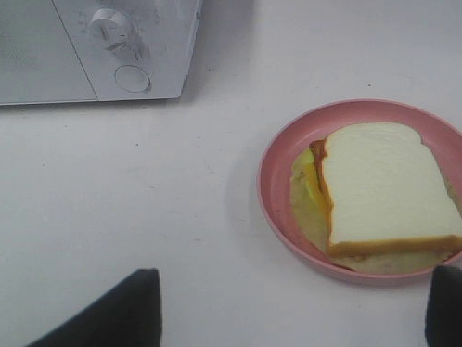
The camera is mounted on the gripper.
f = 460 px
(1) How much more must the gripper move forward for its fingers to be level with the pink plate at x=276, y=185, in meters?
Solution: Approx. 0.310 m.
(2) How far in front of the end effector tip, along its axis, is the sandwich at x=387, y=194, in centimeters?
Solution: 25.2 cm along the approach axis.
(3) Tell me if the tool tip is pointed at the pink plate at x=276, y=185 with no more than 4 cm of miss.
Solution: no
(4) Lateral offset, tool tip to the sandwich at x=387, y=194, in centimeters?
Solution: Roughly 8.3 cm to the right for the sandwich at x=387, y=194.
